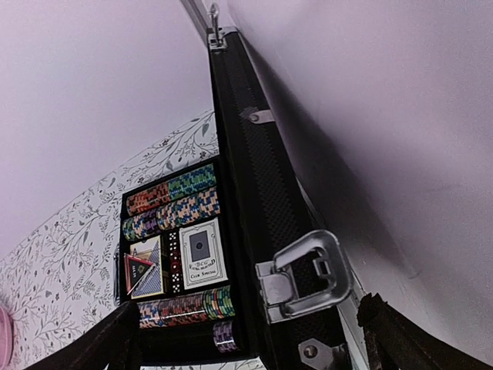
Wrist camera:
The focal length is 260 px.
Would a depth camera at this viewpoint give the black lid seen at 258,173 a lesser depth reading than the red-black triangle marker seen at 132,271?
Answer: Yes
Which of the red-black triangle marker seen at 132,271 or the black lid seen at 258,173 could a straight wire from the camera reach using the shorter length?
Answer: The black lid
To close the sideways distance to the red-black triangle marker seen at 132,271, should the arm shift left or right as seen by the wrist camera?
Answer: Left
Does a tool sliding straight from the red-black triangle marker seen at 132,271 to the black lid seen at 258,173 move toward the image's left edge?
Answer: No
